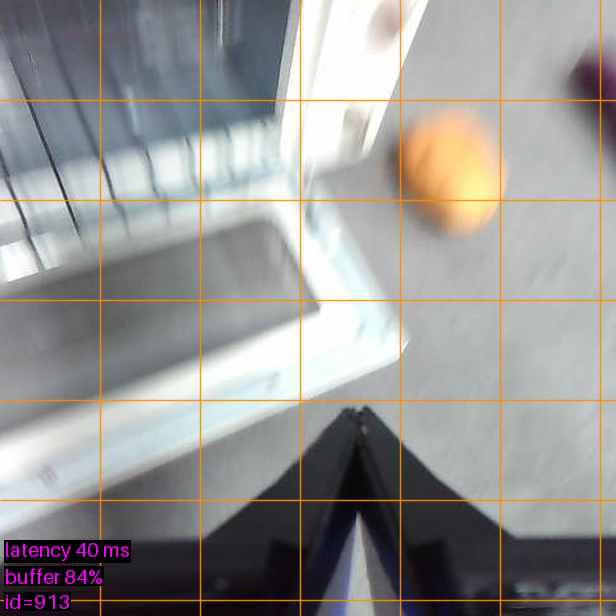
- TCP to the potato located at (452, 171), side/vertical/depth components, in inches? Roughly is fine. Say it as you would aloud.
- three inches right, one inch up, thirteen inches forward
